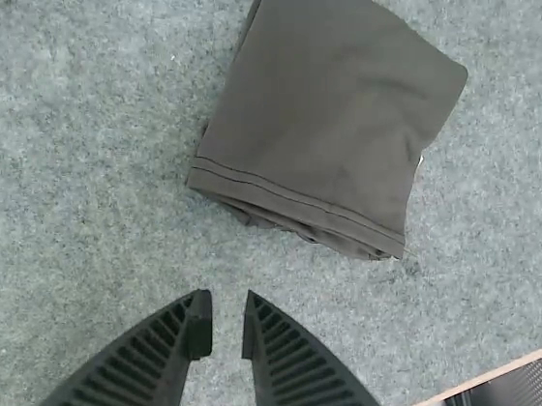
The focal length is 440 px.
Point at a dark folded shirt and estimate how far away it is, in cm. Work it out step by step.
Location: (330, 117)
Opposite edges: (226, 82), (421, 153)
Size in pixels = √((421 − 226)² + (153 − 82)²) = 208 px
True size ≈ 14.3 cm
Distance from the camera = focal length × true size ÷ size in pixels = 440 × 14.3 ÷ 208 = 30.2 cm
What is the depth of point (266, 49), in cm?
27.7
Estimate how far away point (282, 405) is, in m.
0.088
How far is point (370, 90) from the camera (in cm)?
29.2
